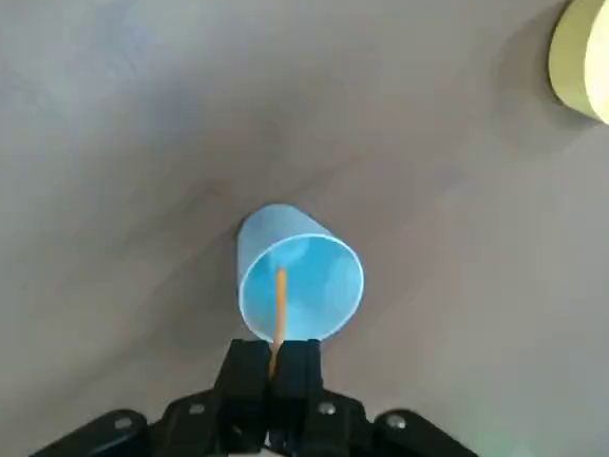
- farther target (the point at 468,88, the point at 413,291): point at 413,291
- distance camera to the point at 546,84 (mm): 333
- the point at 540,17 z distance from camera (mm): 311
